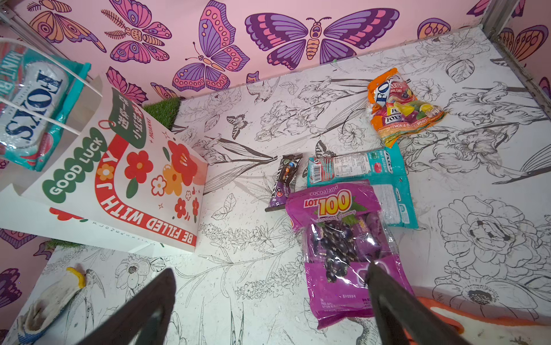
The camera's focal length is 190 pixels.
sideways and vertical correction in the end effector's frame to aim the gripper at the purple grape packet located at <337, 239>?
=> right: 8.6 cm, then down: 10.3 cm
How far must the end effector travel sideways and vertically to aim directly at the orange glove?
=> right: 23.3 cm, then down: 15.5 cm
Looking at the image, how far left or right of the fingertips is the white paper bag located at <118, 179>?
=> left: 21.0 cm
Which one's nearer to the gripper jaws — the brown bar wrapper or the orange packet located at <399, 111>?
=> the brown bar wrapper
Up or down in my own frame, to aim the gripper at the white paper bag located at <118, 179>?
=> down
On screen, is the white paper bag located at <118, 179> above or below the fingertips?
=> above
